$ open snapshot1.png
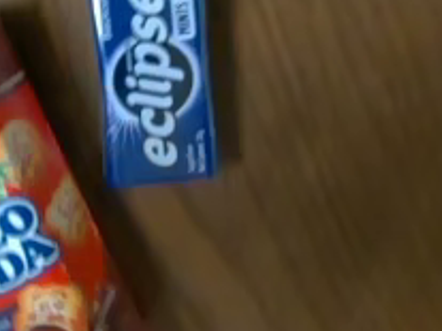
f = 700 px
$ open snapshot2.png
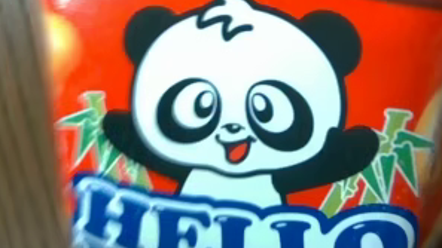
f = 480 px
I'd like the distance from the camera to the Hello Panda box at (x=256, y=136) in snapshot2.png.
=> 7.3 centimetres
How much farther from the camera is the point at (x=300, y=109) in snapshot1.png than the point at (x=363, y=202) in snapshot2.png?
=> 18.8 centimetres
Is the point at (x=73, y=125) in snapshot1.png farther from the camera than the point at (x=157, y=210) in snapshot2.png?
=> yes
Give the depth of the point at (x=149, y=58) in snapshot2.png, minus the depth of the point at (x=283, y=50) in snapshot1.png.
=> -18.4 centimetres
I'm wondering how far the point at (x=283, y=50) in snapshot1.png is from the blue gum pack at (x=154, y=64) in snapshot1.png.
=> 5.3 centimetres
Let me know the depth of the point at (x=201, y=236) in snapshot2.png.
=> 7.8 centimetres
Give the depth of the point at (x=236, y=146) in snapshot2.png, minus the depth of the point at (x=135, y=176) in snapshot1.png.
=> -16.3 centimetres
